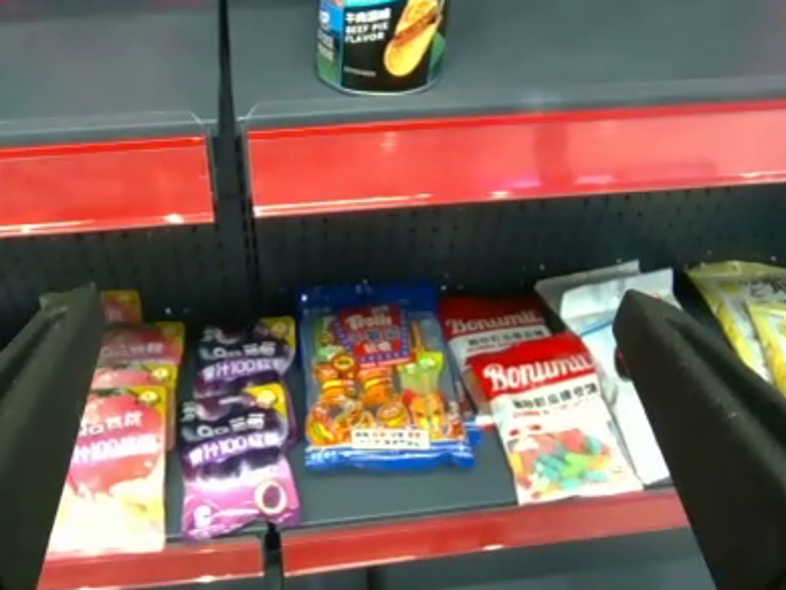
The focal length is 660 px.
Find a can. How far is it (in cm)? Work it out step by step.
Position in the image: (384, 3)
Edge pixels: (318, 30), (443, 30)
Size in the image = 443 - 318 = 125 px
Actual size ~ 5.9 cm
Depth = focal length * actual size / size in the image = 660 * 5.9 / 125 = 31.2 cm
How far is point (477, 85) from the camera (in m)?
0.318
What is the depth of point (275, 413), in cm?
67.6
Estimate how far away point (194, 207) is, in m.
0.308
